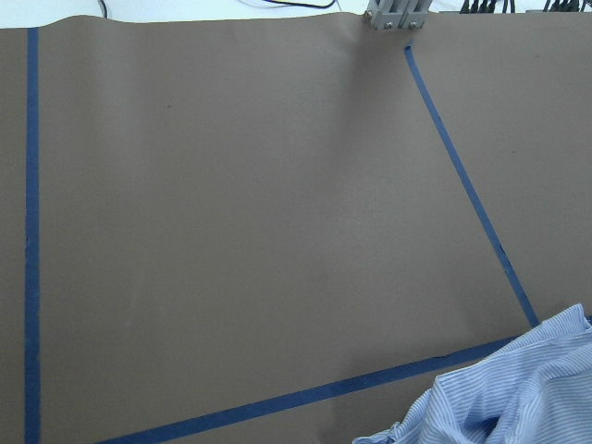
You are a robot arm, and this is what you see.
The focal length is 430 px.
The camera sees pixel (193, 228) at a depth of 36cm.
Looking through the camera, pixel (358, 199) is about 40cm away.
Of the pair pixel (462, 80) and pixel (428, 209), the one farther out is pixel (462, 80).
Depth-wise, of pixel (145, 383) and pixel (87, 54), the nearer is pixel (145, 383).
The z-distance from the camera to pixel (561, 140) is 49cm.
